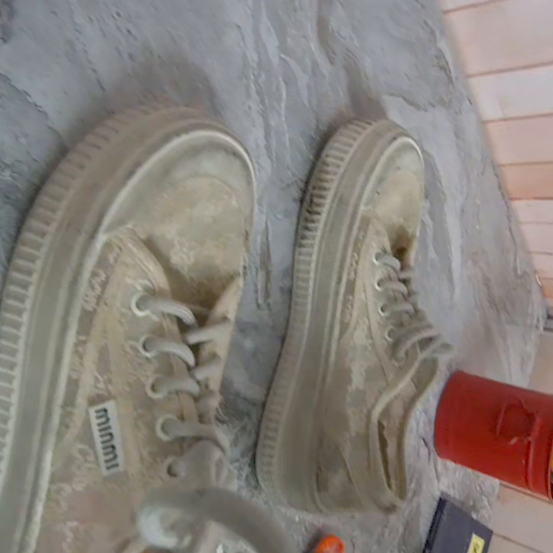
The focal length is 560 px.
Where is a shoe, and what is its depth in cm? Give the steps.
Pixel: (366, 353)
Opposite edges: (291, 305), (437, 332)
Span in pixels = √((437 − 291)² + (332 − 305)²) = 148 px
Actual span ≈ 9.3 cm
Distance from the camera = focal length × actual span ÷ span in pixels = 560 × 9.3 ÷ 148 = 35.2 cm
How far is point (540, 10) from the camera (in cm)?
48.1
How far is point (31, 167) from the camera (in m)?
0.23
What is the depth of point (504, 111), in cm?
59.4
